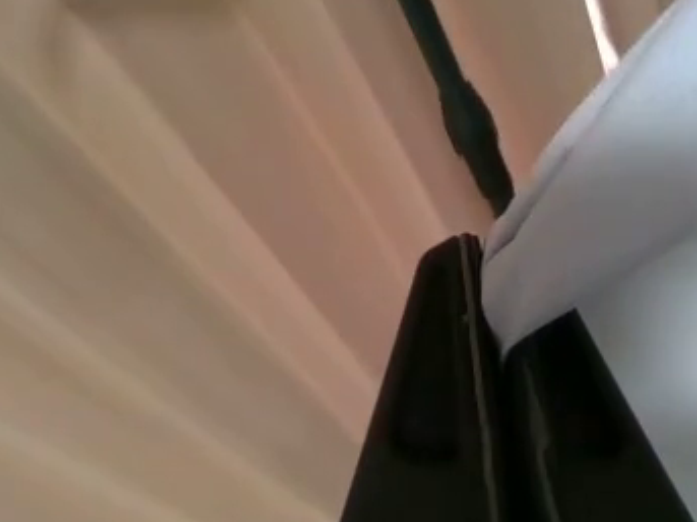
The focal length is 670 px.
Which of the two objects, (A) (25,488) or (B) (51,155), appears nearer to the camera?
(B) (51,155)

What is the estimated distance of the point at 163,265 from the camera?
2.414 feet

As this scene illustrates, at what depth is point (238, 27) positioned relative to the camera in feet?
1.955

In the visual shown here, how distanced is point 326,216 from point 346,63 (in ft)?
0.585

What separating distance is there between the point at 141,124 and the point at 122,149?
0.155ft

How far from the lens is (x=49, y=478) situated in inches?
35.15

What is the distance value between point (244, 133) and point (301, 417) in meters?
0.452

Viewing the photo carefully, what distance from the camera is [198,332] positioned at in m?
0.799

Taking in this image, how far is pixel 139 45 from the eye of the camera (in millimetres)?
554

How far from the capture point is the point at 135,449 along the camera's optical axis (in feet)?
2.944

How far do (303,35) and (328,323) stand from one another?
328 mm

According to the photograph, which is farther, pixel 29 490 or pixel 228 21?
pixel 29 490

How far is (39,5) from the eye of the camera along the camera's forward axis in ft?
1.695

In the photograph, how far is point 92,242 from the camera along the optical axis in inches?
27.42

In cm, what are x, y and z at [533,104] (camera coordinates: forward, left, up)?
(65.8, -18.6, 15.8)

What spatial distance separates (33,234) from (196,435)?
363 millimetres

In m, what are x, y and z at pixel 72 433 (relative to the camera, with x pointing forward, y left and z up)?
(0.852, 0.338, -0.214)

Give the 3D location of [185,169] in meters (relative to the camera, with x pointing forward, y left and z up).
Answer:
(0.622, 0.144, 0.081)

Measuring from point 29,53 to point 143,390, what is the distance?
1.384ft

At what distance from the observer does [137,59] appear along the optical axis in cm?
55.6

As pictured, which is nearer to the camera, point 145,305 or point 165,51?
point 165,51
